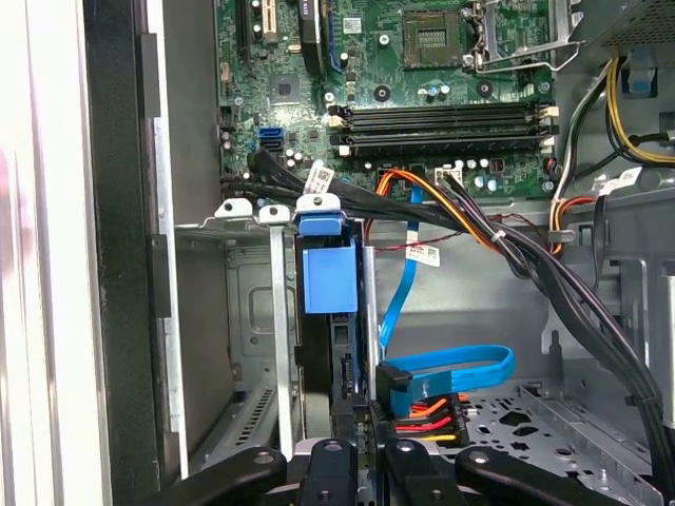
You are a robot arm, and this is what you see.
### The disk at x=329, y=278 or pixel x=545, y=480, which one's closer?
pixel x=545, y=480

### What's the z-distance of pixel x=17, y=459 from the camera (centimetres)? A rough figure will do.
34

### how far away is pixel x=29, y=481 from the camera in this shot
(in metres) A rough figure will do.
0.34

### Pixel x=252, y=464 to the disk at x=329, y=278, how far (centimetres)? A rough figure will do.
8

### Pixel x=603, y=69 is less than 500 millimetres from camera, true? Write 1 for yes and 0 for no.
1

